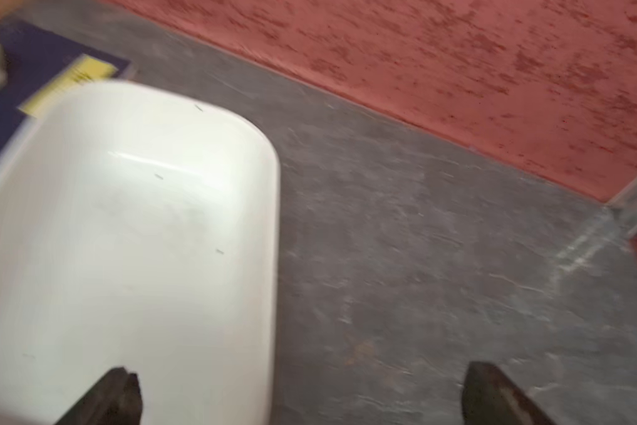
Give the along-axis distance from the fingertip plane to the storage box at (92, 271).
15.6 centimeters.

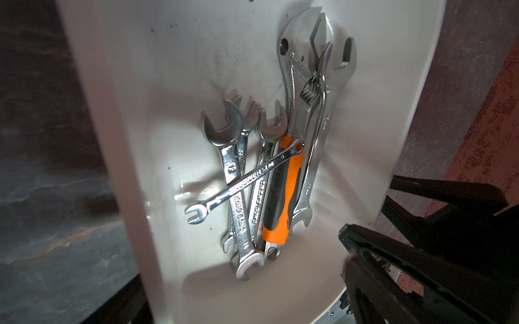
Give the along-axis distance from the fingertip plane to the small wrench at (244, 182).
4.8 centimeters.

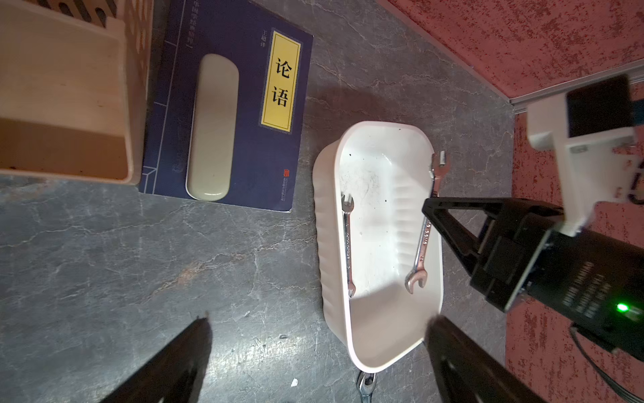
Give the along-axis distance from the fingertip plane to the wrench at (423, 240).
15.7 centimeters.

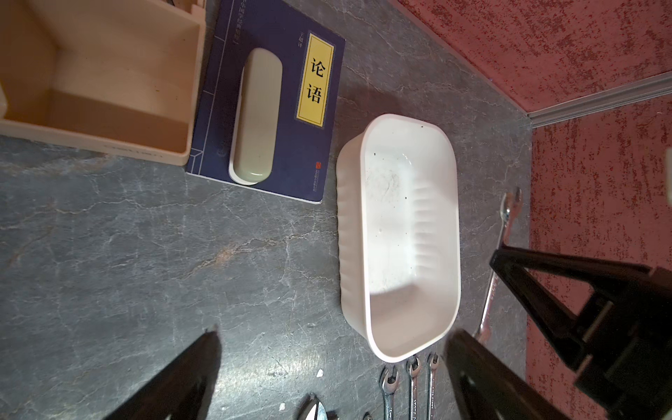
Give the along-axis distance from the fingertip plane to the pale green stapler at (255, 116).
13.9 centimeters.

